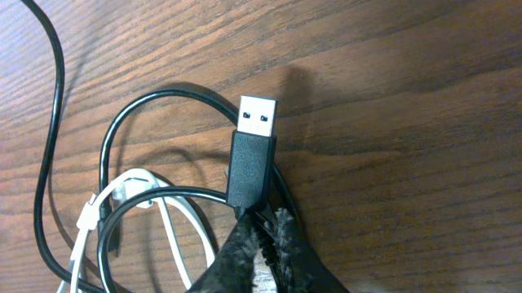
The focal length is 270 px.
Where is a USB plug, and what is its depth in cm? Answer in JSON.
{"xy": [253, 150], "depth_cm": 9.0}
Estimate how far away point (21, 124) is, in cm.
20.3
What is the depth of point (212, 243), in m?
0.126
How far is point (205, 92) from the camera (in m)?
0.136
